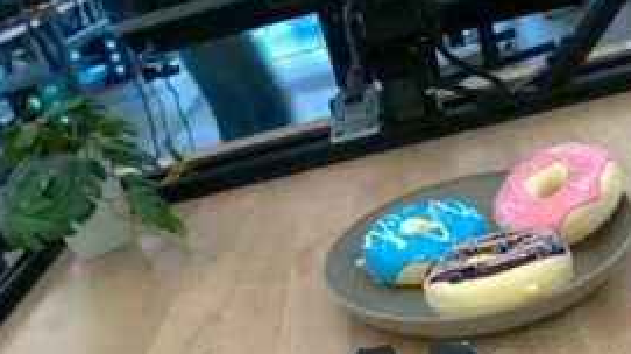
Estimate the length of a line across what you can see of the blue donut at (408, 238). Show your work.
Physical size ≈ 7.4 cm
Edge pixels: (371, 272), (462, 203)
Apparent size = √((462 − 371)² + (272 − 203)²) = 114 px
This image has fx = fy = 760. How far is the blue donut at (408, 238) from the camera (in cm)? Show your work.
Depth = focal length × physical size ÷ apparent size = 760 × 7.4 ÷ 114 = 49.3 cm
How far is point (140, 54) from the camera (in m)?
1.317
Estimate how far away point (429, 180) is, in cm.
65.3
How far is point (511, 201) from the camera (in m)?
0.475
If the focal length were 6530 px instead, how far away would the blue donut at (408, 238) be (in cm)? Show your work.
Depth = focal length × physical size ÷ apparent size = 6530 × 7.4 ÷ 114 = 423.9 cm
